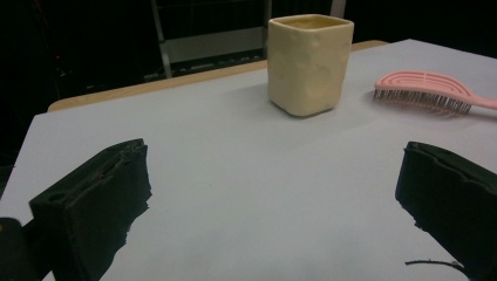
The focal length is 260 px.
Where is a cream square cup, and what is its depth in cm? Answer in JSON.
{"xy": [310, 38], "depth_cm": 27.3}
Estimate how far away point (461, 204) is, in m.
0.067
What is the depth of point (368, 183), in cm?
23.8
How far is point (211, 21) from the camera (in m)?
1.727
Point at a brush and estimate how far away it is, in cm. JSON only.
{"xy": [421, 89], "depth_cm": 33.8}
